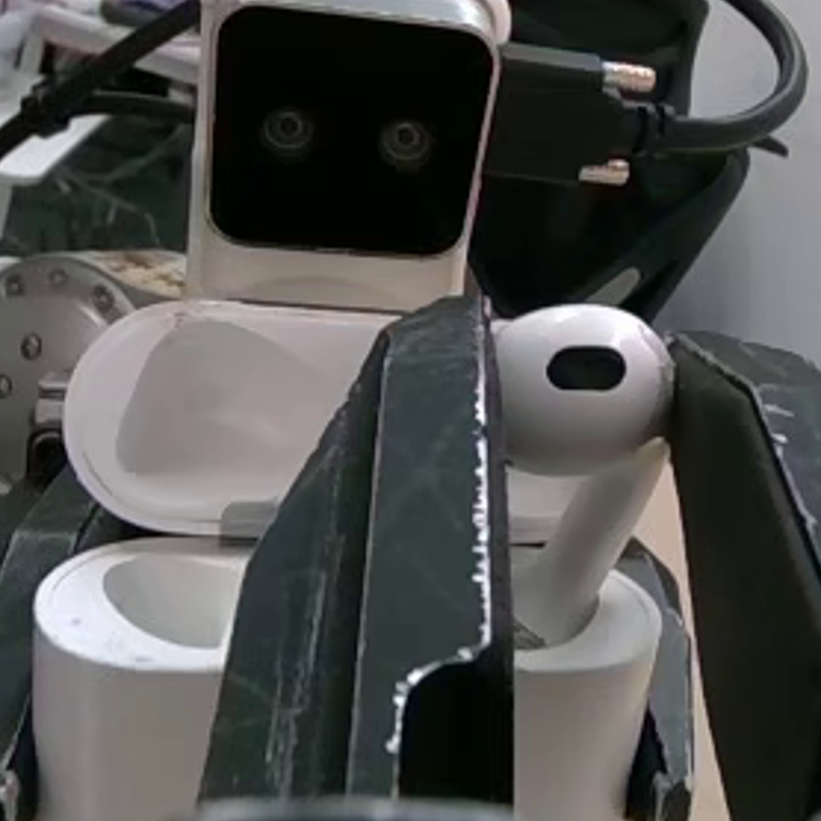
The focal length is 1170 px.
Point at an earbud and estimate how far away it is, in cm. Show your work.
Position in the image: (583, 370)
Edges: (578, 304), (596, 471)
Apparent size = sqrt((596 - 578)^2 + (471 - 304)^2) = 168 px
Actual size: about 1.4 cm
Distance = focal length * actual size / apparent size = 1170 * 1.4 / 168 = 9.8 cm
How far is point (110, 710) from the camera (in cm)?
10.1
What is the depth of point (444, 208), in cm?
17.2
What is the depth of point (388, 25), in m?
0.155
